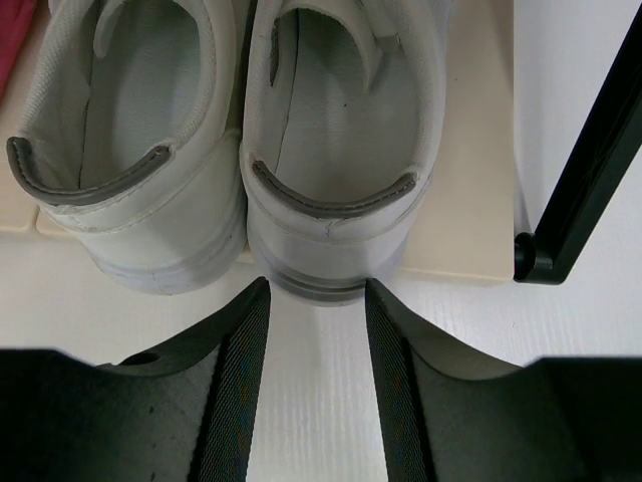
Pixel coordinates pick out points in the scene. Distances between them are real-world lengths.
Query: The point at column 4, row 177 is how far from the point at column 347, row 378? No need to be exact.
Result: 193 millimetres
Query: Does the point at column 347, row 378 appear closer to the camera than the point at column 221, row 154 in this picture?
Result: nope
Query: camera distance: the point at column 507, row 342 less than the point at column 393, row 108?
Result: nope
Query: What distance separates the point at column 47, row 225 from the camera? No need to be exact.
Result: 182 millimetres
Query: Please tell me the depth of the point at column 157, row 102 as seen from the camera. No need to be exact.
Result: 170 millimetres
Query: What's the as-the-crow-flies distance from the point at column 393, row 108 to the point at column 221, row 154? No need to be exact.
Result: 78 millimetres
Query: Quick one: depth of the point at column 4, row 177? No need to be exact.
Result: 184 millimetres
